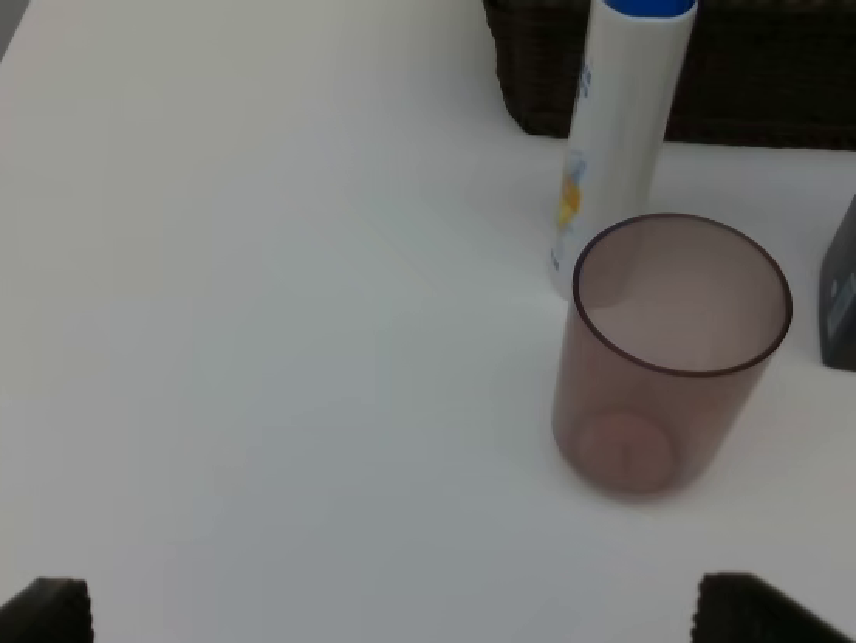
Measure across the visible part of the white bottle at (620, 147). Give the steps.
Real size ≈ 3.8 cm
Edges: (569, 138), (659, 154)
Apparent size = √((659 - 569)² + (154 - 138)²) = 91 px
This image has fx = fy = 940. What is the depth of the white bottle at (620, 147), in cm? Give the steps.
Depth = focal length × real size / apparent size = 940 × 3.8 / 91 = 39.3 cm
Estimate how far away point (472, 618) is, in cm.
35.4
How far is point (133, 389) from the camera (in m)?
0.425
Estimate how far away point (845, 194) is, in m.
0.474
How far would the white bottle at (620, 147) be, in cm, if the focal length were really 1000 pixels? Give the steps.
Depth = focal length × real size / apparent size = 1000 × 3.8 / 91 = 41.8 cm
